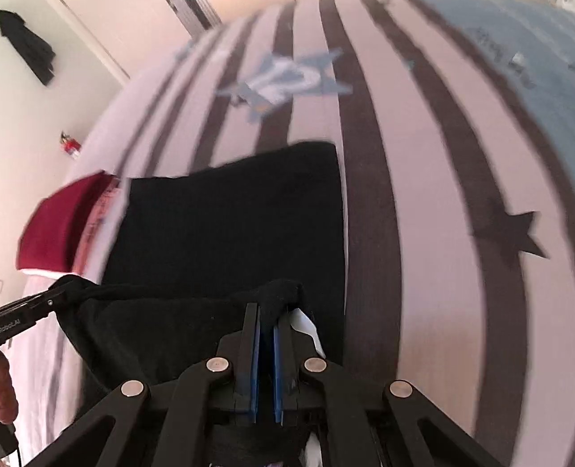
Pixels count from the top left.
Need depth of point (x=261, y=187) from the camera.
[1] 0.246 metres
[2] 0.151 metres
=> 1
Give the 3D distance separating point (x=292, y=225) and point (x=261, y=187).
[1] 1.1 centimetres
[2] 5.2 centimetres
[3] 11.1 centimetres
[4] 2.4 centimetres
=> 2
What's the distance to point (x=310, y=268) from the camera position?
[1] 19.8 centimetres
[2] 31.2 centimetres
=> 1
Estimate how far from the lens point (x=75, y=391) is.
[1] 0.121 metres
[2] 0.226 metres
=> 2
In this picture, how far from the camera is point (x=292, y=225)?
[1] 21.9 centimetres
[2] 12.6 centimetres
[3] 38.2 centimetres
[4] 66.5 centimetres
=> 1
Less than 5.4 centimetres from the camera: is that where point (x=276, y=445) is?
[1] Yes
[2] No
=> 2
